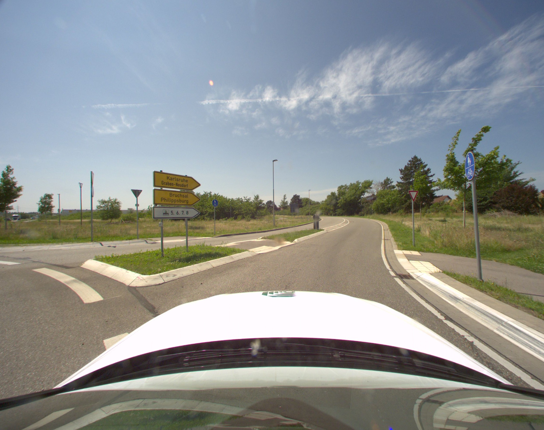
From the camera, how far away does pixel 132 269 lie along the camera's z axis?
17.4ft

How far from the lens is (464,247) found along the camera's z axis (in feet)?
28.0

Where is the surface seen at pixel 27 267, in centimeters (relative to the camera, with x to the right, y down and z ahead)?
(-743, 159, 608)

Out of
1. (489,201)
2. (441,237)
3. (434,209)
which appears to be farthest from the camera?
(434,209)

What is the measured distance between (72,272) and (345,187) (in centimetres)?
7913

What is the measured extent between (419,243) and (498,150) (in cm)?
1013

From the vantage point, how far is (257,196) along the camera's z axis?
31279 mm

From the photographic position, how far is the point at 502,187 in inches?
1281

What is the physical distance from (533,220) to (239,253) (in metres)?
25.1

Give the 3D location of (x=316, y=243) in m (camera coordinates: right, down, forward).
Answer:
(2.29, 1.63, 11.42)

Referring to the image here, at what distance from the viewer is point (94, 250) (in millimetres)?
9433

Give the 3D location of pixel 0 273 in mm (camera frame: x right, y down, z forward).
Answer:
(-7501, 1588, 5538)

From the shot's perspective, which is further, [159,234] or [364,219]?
[364,219]

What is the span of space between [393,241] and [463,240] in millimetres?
2902

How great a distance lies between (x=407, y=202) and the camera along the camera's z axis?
4792cm

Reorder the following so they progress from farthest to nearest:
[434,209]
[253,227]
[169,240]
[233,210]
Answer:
[233,210] → [434,209] → [253,227] → [169,240]

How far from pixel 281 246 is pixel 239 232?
8.83m

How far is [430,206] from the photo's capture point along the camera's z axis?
150 feet

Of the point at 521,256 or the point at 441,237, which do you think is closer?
the point at 521,256

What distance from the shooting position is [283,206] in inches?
1653

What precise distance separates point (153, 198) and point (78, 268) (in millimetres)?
2798

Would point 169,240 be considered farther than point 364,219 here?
No

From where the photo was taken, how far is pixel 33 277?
5.08m
